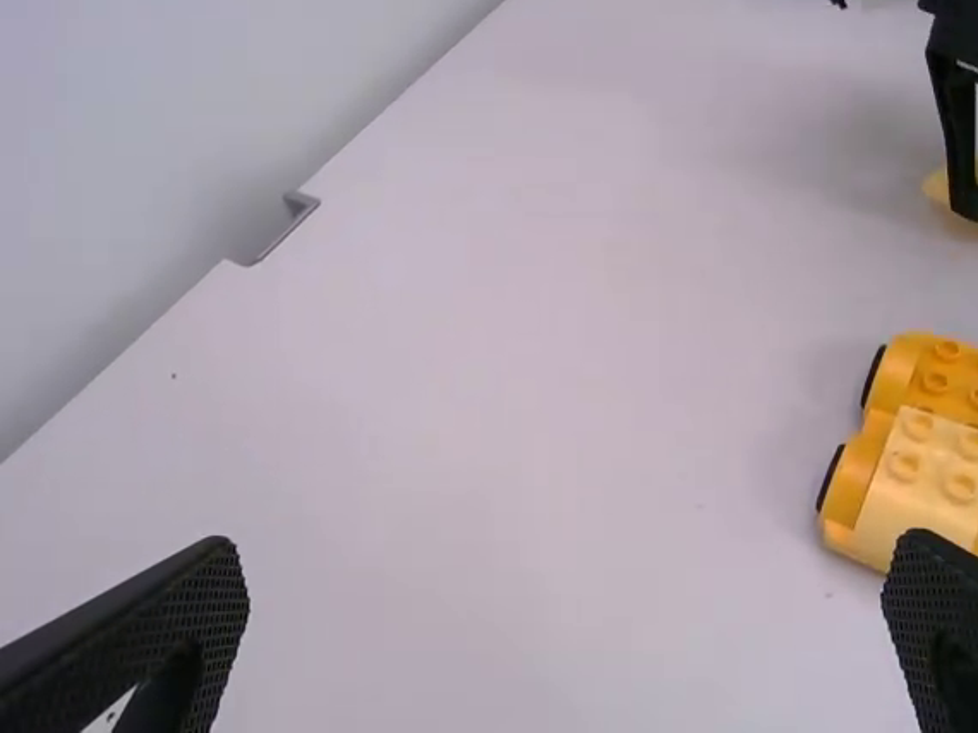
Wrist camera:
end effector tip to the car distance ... 20.1 cm
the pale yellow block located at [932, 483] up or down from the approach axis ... down
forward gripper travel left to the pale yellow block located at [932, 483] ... 9.5 cm
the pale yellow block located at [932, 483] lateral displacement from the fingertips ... 11.5 cm to the right
